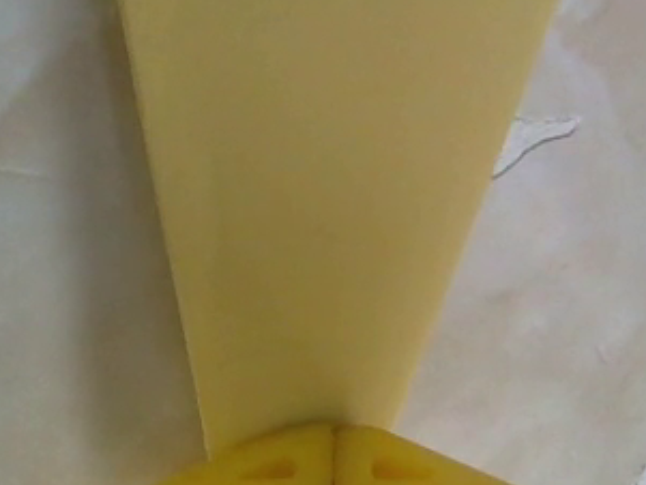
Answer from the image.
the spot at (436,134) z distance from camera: 8.5cm
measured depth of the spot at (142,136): 7.1cm
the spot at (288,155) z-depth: 7.6cm
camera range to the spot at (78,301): 7.4cm
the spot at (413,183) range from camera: 8.6cm
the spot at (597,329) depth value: 11.4cm
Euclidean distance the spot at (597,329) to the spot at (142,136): 7.1cm
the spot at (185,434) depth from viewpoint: 8.6cm
